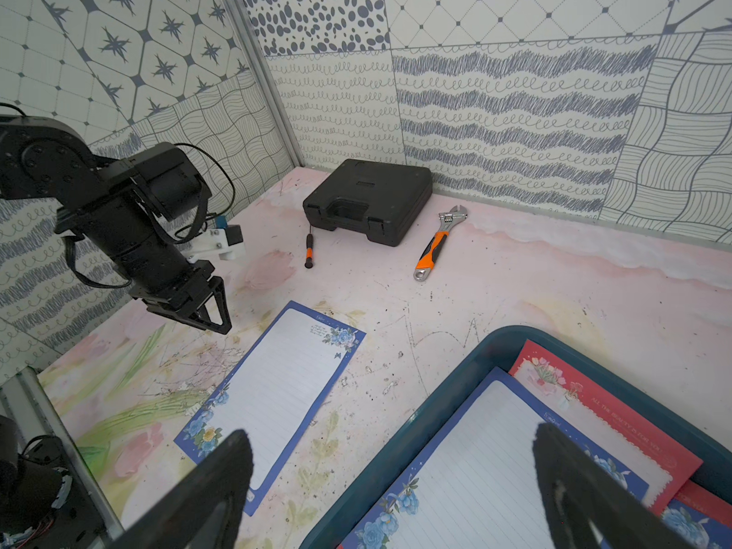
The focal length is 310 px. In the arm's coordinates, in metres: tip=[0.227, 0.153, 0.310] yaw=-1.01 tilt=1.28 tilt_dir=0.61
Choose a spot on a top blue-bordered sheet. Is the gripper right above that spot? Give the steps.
Top blue-bordered sheet: at (476, 474)
Spot straight below the gripper: below the picture
Error right in the picture: about 0.050 m
Error up in the picture: about 0.064 m
Picture right, in the arm's axes = (cos(yaw), sin(yaw)) = (cos(-1.01), sin(-1.01)) = (0.532, -0.847)
Picture up, in the arm's axes = (-sin(yaw), cos(yaw)) = (0.847, 0.532)
Move = error right * picture right + error up * picture up = 0.050 * (0.532, -0.847) + 0.064 * (0.847, 0.532) = (0.081, -0.008) m
New position = tip + move = (0.227, 0.153) + (0.081, -0.008) = (0.308, 0.145) m
Length of the move = sqrt(0.081^2 + (-0.008)^2) = 0.081 m
Lined up (within 0.02 m)? 0.081 >= 0.02, so no
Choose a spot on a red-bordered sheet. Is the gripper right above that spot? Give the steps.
Red-bordered sheet: at (608, 408)
Spot straight below the gripper: below the picture
Error right in the picture: about 0.194 m
Error up in the picture: about 0.107 m
Picture right, in the arm's axes = (cos(yaw), sin(yaw)) = (cos(-1.01), sin(-1.01)) = (0.532, -0.847)
Picture up, in the arm's axes = (-sin(yaw), cos(yaw)) = (0.847, 0.532)
Move = error right * picture right + error up * picture up = 0.194 * (0.532, -0.847) + 0.107 * (0.847, 0.532) = (0.194, -0.107) m
New position = tip + move = (0.227, 0.153) + (0.194, -0.107) = (0.421, 0.046) m
Length of the move = sqrt(0.194^2 + (-0.107)^2) = 0.222 m
Lined up (within 0.02 m)? 0.222 >= 0.02, so no
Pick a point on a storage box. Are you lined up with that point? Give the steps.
Storage box: at (432, 417)
Spot straight below the gripper: below the picture
Error right in the picture: about 0.009 m
Error up in the picture: about 0.108 m
Picture right, in the arm's axes = (cos(yaw), sin(yaw)) = (cos(-1.01), sin(-1.01)) = (0.532, -0.847)
Picture up, in the arm's axes = (-sin(yaw), cos(yaw)) = (0.847, 0.532)
Move = error right * picture right + error up * picture up = 0.009 * (0.532, -0.847) + 0.108 * (0.847, 0.532) = (0.096, 0.050) m
New position = tip + move = (0.227, 0.153) + (0.096, 0.050) = (0.323, 0.203) m
Length of the move = sqrt(0.096^2 + 0.050^2) = 0.108 m
Lined up (within 0.02 m)? 0.108 >= 0.02, so no
